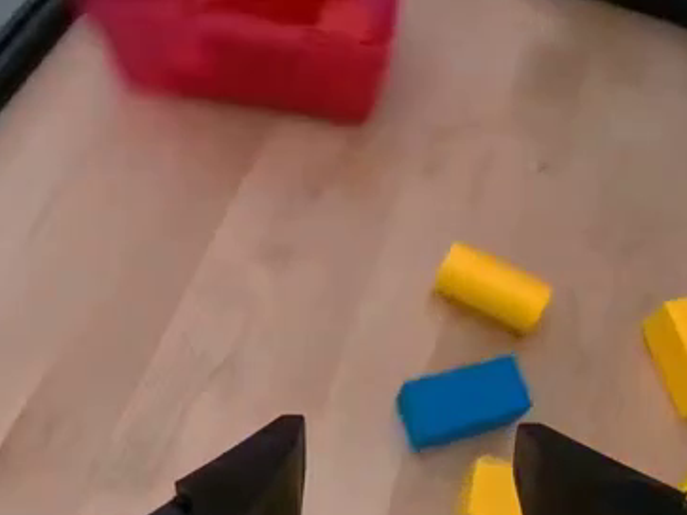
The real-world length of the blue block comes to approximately 6.4cm.
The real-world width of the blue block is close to 3.4cm.
